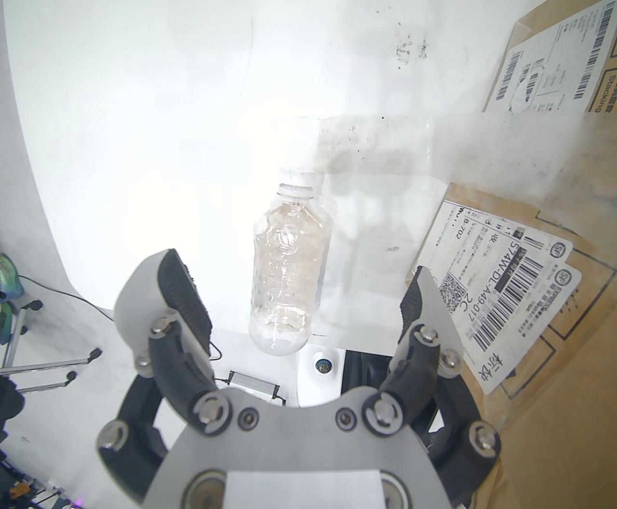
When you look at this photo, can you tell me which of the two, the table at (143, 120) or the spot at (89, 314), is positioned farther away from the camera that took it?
The spot at (89, 314) sits farther back.
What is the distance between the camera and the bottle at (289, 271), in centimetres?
20.0 cm, roughly.
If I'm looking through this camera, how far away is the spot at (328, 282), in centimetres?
Depth: 26.2 cm.
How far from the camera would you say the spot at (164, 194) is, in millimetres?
Looks like 243 mm.
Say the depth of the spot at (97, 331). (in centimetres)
It's 127.2 cm away.
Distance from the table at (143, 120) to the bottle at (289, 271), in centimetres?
Just about 20.3 cm.
